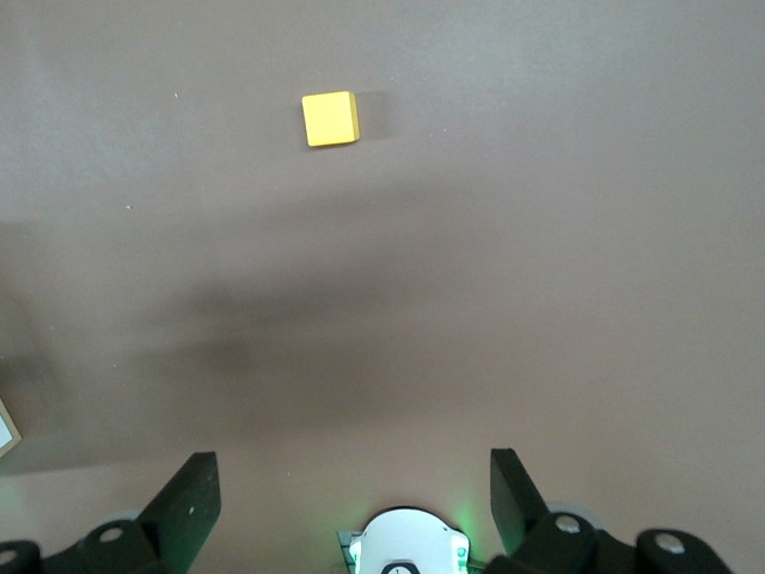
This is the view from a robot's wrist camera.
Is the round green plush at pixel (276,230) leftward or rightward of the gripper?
No round green plush in this image.
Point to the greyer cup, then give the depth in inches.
Not found.
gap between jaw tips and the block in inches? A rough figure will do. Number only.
16
